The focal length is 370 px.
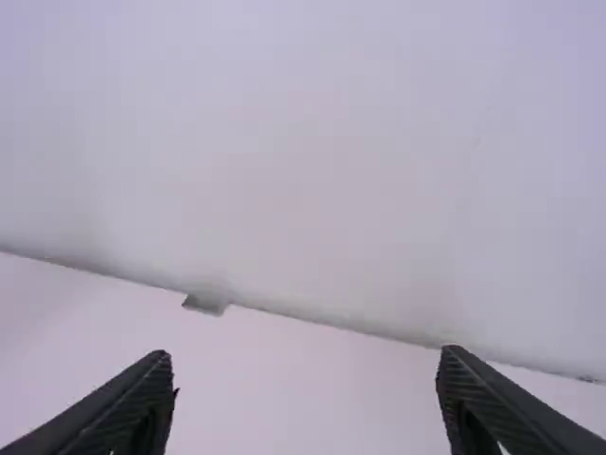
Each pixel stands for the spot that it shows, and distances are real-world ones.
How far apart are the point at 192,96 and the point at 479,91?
13.14 inches

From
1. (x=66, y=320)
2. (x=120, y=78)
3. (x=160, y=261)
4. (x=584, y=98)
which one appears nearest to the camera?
(x=584, y=98)

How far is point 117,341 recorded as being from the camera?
1.624 ft

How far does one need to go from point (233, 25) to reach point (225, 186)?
0.197 meters

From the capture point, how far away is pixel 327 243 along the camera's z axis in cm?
52.4

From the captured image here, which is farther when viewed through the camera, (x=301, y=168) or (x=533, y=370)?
(x=533, y=370)

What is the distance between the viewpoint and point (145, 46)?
44.7 cm

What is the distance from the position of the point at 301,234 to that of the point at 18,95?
1.429 feet

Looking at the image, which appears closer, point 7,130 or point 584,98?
point 584,98

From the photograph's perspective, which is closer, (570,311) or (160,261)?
(570,311)

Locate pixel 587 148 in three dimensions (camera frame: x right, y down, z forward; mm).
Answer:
(308, -85, 400)

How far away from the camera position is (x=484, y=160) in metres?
0.428

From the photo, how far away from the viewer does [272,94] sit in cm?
44.3

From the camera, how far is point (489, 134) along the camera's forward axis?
415mm

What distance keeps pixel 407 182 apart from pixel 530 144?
0.452ft

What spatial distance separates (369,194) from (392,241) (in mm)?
74

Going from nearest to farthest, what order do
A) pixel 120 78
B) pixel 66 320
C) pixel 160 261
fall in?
pixel 120 78
pixel 66 320
pixel 160 261

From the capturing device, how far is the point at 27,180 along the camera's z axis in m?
0.582

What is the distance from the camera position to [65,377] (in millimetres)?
438

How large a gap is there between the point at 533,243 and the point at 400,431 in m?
0.282

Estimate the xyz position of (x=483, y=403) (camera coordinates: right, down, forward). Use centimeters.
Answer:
(3.5, 3.4, 7.0)

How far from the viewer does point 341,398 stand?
0.456 meters

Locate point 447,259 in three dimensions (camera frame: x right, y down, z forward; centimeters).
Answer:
(19.3, 4.3, 49.7)
